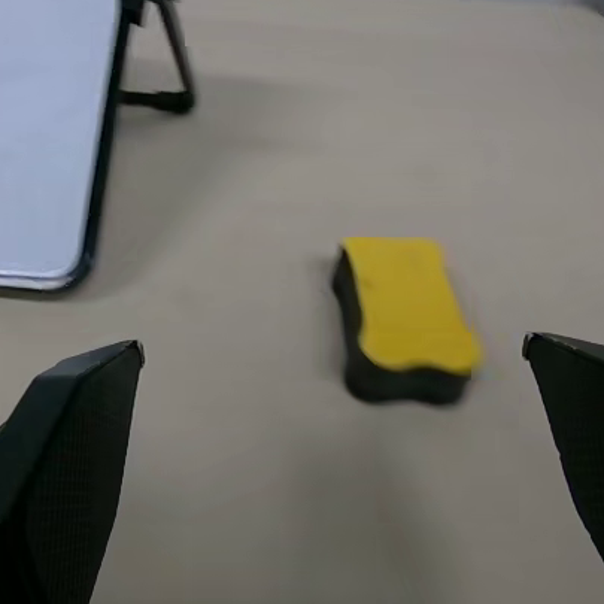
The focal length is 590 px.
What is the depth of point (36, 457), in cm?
6.4
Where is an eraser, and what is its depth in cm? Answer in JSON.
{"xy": [407, 307], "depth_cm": 18.8}
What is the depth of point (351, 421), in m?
0.175
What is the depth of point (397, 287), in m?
0.195
